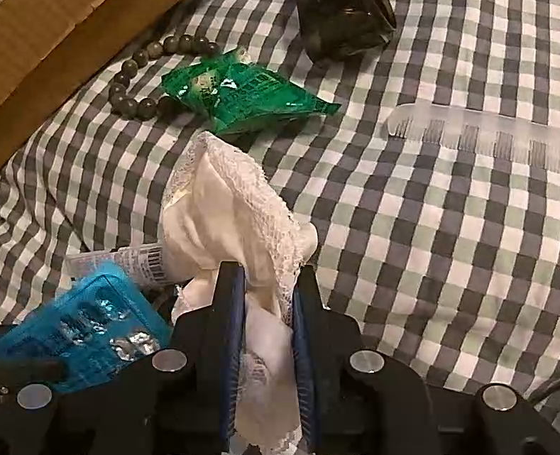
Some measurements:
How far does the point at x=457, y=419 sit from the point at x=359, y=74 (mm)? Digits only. 188
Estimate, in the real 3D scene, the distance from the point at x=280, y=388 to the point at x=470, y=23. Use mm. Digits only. 213
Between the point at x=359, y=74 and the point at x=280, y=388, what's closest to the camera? point at x=280, y=388
